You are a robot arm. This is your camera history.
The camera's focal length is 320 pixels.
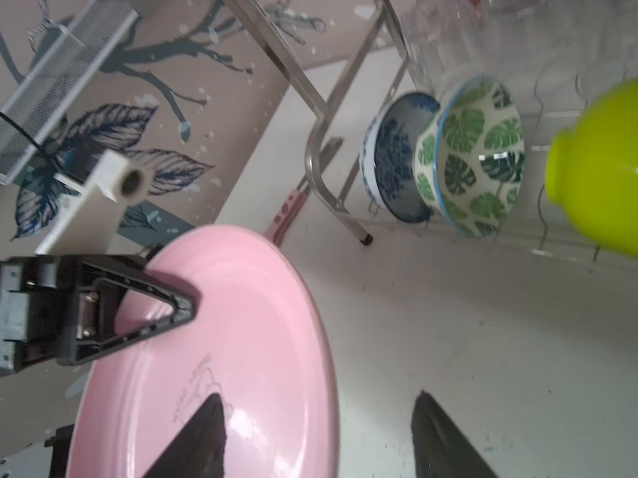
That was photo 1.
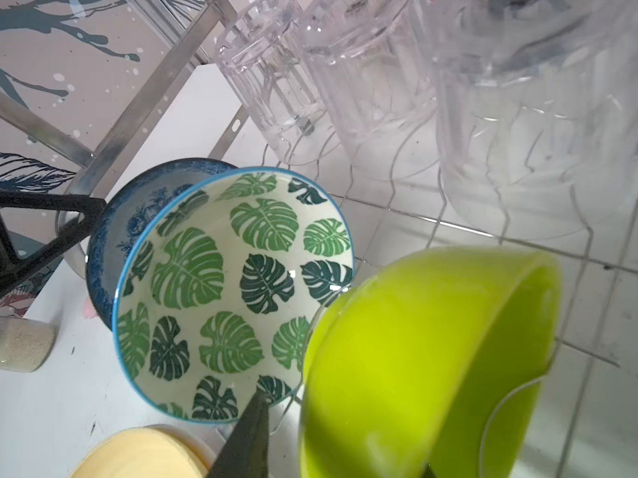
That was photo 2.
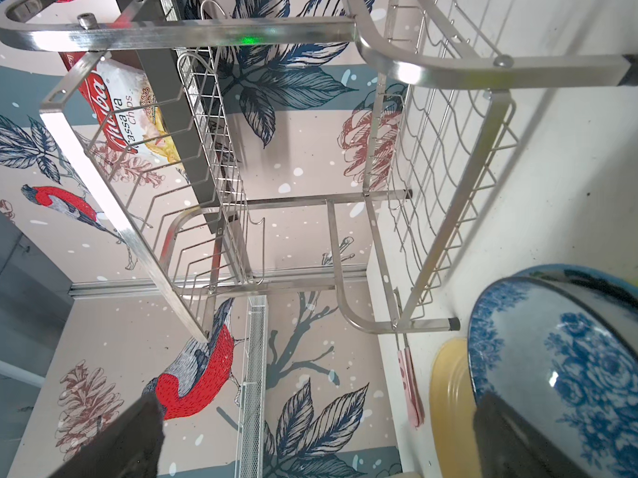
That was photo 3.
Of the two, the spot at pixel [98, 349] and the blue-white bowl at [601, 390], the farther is the spot at pixel [98, 349].
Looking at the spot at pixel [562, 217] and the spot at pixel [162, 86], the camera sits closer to the spot at pixel [562, 217].
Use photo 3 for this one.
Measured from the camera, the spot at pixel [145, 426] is 8.6 centimeters away.
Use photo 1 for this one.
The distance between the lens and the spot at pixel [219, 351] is 19.6 centimeters.
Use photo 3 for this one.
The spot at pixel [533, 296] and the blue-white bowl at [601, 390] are 5.5 centimeters apart.
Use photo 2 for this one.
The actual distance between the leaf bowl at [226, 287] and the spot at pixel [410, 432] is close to 15.2 centimeters.
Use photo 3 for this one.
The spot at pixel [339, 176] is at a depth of 75.5 centimeters.
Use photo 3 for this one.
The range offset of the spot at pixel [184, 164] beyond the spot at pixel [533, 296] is 32.4 centimeters.
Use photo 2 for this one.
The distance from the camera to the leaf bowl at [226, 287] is 19.4 centimeters.
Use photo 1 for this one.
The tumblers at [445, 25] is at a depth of 31.0 centimeters.
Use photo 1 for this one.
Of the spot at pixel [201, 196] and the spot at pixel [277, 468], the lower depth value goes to the spot at pixel [277, 468].
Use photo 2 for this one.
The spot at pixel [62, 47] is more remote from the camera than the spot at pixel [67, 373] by 13.5 centimeters.
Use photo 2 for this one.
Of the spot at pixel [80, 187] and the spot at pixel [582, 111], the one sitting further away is the spot at pixel [80, 187].
